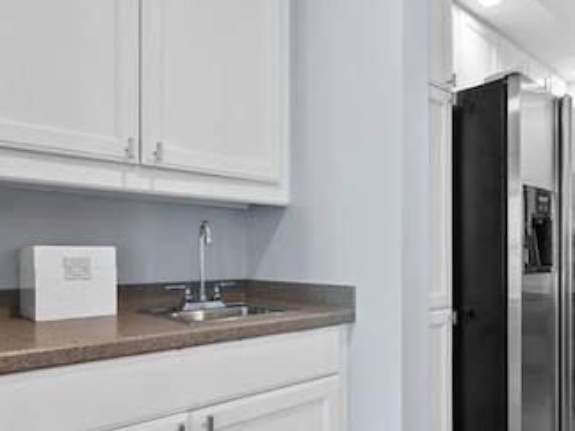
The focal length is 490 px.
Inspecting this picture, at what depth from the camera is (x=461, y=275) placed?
1984 millimetres

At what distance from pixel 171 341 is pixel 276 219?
0.85 meters

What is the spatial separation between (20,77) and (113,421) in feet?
2.95

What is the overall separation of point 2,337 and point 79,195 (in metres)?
0.67

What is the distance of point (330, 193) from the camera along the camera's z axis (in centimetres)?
170

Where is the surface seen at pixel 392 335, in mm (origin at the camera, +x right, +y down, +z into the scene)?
(329, 372, 1442)

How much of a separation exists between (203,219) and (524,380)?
145cm

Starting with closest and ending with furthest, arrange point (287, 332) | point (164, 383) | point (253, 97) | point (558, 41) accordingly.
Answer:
point (164, 383), point (287, 332), point (253, 97), point (558, 41)

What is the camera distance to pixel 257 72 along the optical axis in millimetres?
1803

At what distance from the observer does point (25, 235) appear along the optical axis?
1.67 metres

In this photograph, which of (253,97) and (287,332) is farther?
(253,97)

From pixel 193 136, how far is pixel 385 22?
70cm

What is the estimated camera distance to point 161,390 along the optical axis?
118 centimetres

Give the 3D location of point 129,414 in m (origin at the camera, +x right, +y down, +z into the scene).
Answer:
(-0.35, 0.46, 1.13)

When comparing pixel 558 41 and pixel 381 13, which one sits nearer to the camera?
pixel 381 13

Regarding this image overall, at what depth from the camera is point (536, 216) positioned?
6.55 feet

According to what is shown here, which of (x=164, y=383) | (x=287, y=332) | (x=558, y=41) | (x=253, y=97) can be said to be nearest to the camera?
(x=164, y=383)

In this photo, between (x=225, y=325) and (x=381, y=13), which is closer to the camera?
(x=225, y=325)

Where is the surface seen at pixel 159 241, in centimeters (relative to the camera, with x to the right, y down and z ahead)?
(-47, 11, 193)

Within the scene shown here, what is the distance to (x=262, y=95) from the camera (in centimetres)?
181

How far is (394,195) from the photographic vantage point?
1.46 metres

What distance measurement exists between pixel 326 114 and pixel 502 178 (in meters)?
0.75

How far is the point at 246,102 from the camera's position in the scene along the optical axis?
1772 millimetres
